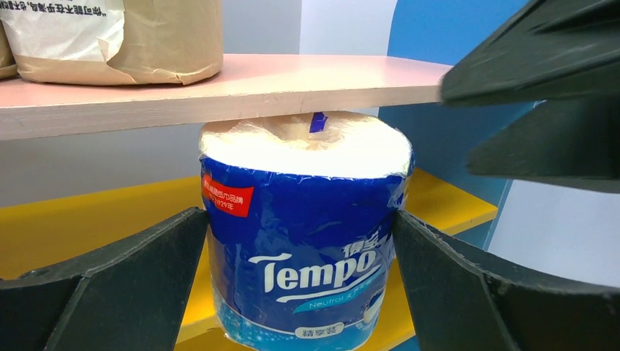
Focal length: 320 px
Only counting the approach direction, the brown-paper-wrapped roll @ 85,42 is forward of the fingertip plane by 44 mm.
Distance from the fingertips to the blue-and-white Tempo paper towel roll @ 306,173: 39 mm.
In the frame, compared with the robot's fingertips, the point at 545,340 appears lower.
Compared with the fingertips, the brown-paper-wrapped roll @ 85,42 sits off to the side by 88 mm left.
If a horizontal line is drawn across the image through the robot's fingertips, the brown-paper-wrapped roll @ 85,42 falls above it.
